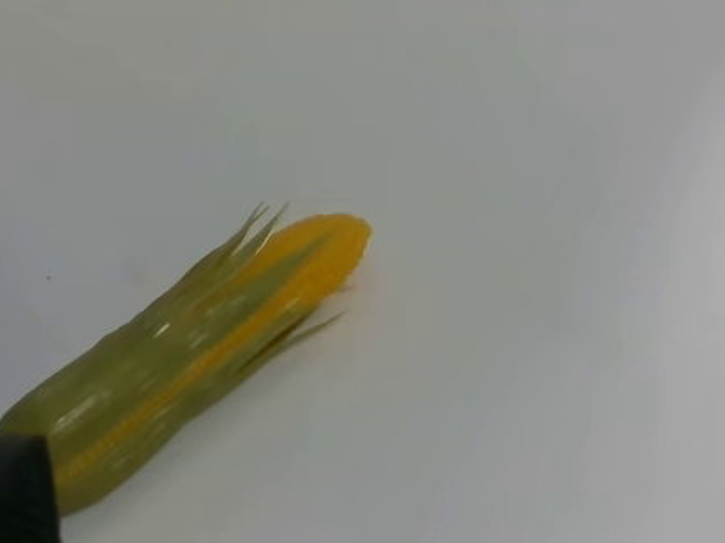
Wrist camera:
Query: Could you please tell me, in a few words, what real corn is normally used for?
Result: Eating as food
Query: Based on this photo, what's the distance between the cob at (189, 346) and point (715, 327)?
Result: Around 233mm.
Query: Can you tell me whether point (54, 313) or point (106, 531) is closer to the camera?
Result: Point (106, 531).
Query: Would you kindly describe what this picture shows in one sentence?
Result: The picture shows a yellow ear of corn, possibly a toy, partly wrapped in green husk and lying on a plain whitish-grey surface, with a dark object at the lower left edge.
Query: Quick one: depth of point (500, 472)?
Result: Around 427mm.
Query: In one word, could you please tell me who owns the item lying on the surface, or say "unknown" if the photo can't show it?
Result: Unknown
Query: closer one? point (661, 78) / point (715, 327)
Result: Point (715, 327).
